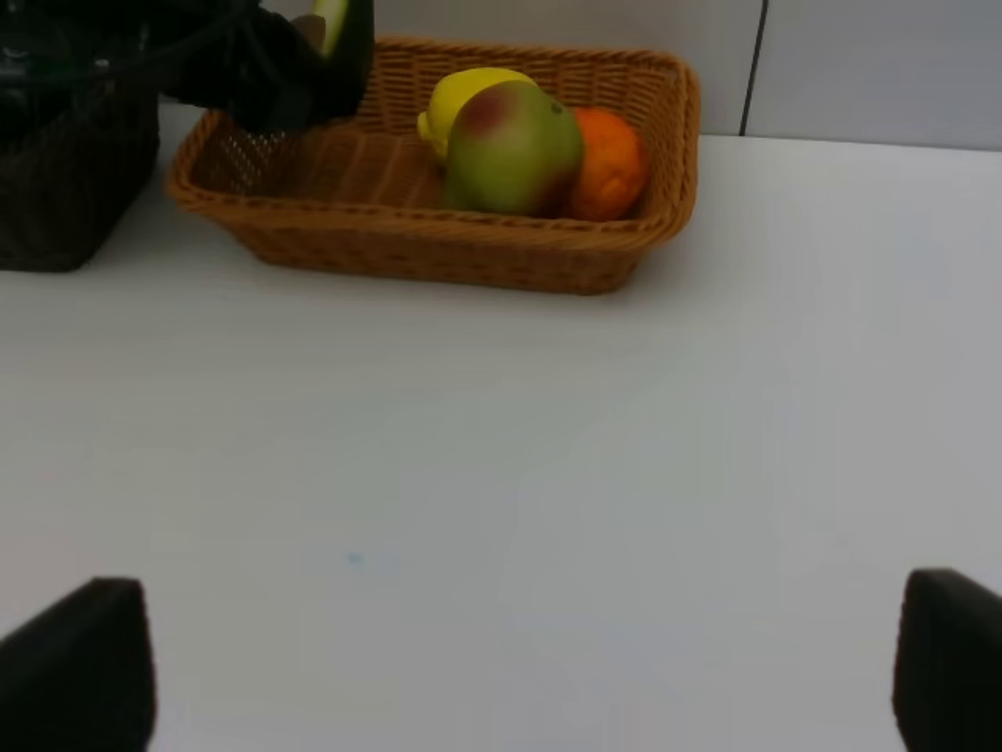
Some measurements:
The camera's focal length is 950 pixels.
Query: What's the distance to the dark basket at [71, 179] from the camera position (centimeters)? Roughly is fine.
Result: 56
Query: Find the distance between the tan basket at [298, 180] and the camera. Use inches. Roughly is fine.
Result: 25
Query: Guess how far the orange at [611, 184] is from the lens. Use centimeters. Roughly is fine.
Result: 56
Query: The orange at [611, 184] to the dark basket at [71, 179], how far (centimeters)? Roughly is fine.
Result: 31
